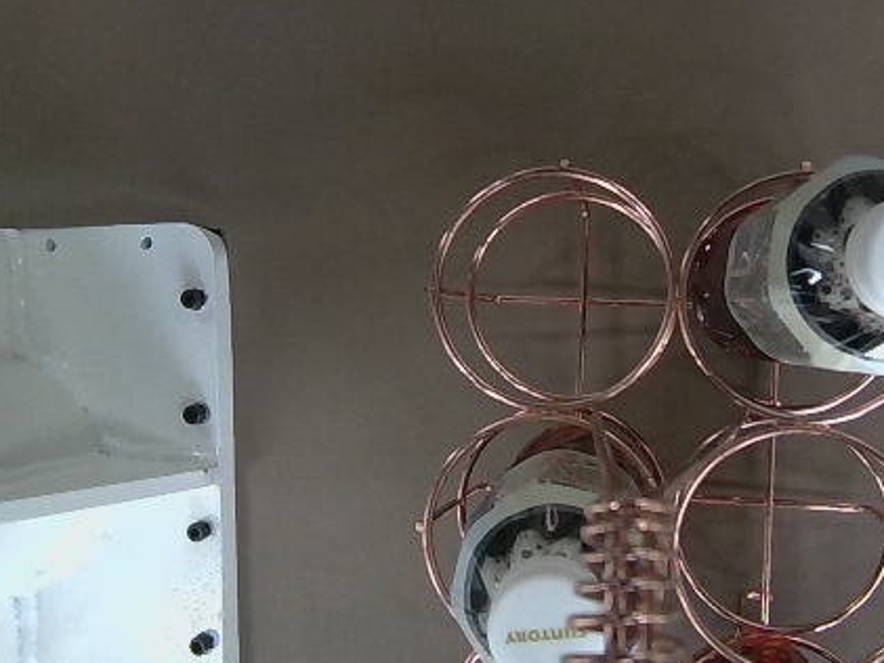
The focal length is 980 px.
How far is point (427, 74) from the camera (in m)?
0.479
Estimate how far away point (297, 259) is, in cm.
49.9
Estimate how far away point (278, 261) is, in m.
0.501
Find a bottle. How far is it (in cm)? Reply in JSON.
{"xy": [861, 271], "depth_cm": 24.3}
